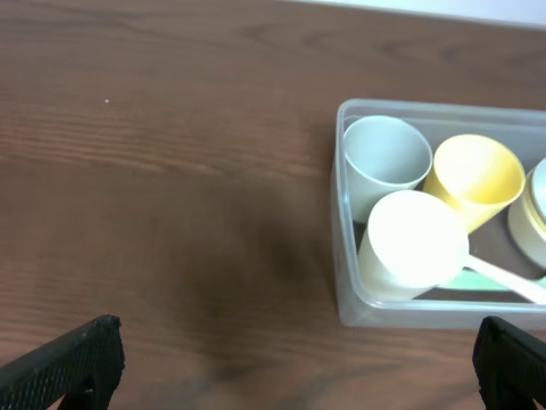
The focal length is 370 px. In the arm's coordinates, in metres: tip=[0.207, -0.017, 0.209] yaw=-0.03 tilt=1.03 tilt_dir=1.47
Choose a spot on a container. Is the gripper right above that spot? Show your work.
Container: at (537, 132)
Where the gripper would land: (259, 408)
Gap right in the picture ≈ 0.247 m
Gap up in the picture ≈ 0.226 m
Picture right, in the arm's axes = (cos(yaw), sin(yaw)) = (cos(-0.03), sin(-0.03)) = (1.000, -0.030)
Picture up, in the arm's axes = (-sin(yaw), cos(yaw)) = (0.030, 1.000)
Move = gap right · picture right + gap up · picture up = 0.247 · (1.000, -0.030) + 0.226 · (0.030, 1.000) = (0.254, 0.219) m
Target = tip + move = (0.207, -0.017) + (0.254, 0.219) = (0.461, 0.202) m
Length of the move = √(0.254² + 0.219²) = 0.335 m
Lined up (within 0.02 m)? 0.335 ≥ 0.02, so no
